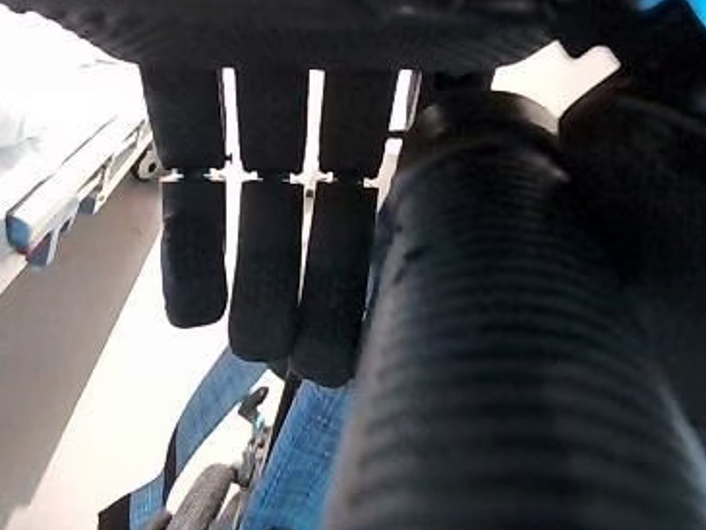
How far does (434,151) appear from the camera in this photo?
2.96 inches

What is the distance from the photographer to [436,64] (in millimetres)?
70

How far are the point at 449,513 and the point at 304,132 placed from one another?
0.270 ft

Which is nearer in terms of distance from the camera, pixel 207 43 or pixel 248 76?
pixel 207 43

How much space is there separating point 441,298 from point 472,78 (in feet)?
0.167

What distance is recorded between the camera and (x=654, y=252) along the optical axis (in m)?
0.063

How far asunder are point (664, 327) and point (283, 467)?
0.167 m

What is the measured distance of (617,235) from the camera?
66 millimetres

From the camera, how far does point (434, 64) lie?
2.78 inches

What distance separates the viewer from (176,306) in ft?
0.411

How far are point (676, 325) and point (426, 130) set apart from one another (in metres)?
0.040

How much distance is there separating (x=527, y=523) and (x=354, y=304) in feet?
0.280

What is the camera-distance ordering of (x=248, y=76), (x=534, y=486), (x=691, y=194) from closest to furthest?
1. (x=534, y=486)
2. (x=691, y=194)
3. (x=248, y=76)

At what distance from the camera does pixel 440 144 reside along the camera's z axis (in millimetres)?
76

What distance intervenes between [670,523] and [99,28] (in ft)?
0.226

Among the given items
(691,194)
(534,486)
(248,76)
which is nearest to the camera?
(534,486)

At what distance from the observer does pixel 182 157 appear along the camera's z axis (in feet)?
0.376

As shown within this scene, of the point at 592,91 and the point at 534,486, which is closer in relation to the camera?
the point at 534,486

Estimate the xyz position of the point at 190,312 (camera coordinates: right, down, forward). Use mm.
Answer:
(-35, 10, 125)

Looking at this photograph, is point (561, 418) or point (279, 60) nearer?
point (561, 418)

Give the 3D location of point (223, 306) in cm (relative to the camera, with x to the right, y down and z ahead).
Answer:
(-2.8, 0.9, 12.7)

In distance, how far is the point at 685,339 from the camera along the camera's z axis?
6.4 cm

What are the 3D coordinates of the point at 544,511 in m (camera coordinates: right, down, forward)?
(0.011, 0.014, 0.035)
